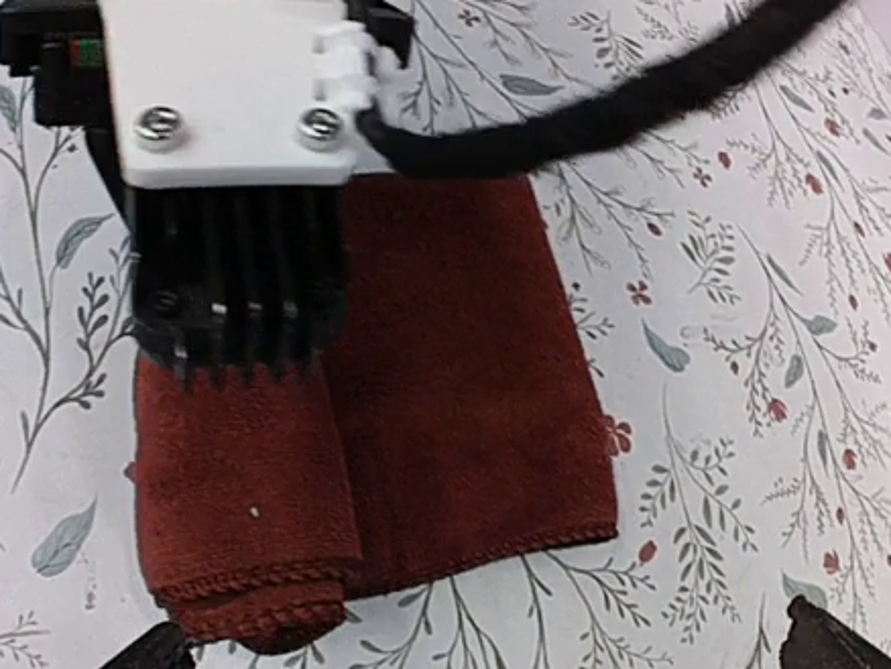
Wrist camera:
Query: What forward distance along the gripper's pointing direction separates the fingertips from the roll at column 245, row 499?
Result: 6.2 centimetres
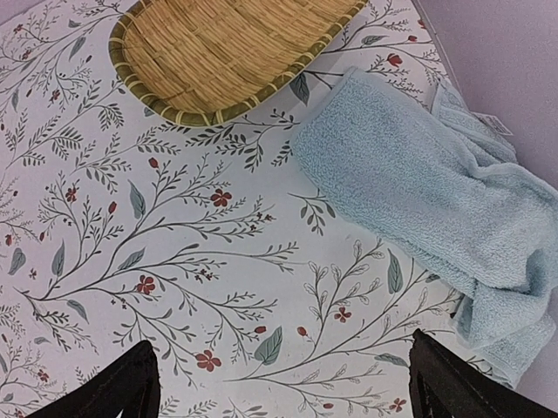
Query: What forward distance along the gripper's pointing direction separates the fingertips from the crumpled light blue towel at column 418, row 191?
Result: 13.3 centimetres
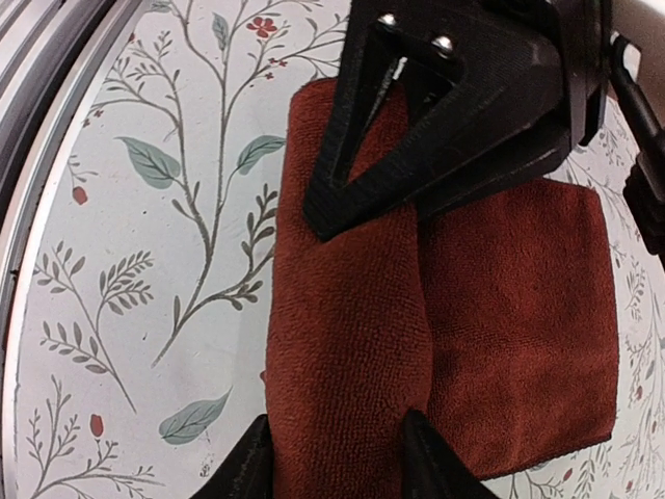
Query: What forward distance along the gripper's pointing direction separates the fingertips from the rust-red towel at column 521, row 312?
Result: 5.5 centimetres
